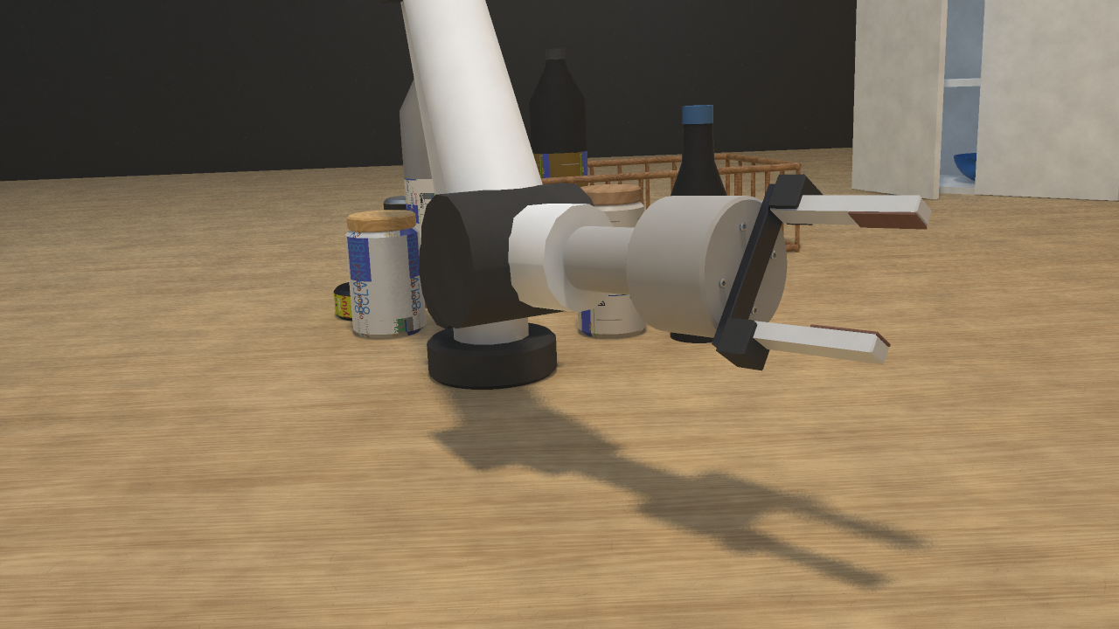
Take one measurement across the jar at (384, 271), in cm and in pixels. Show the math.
Actual size ≈ 13.3 cm
Opposite edges: (380, 211), (389, 337)
Apparent size = √((389 − 380)² + (337 − 211)²) = 126 px
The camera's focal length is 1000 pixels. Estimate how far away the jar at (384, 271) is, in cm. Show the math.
Depth = focal length × actual size / apparent size = 1000 × 13.3 / 126 = 105.6 cm
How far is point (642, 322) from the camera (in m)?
1.034
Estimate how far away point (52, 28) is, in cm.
347.2
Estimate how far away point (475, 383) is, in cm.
86.3
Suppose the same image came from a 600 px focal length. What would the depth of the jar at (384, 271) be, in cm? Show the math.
Depth = focal length × actual size / apparent size = 600 × 13.3 / 126 = 63.3 cm
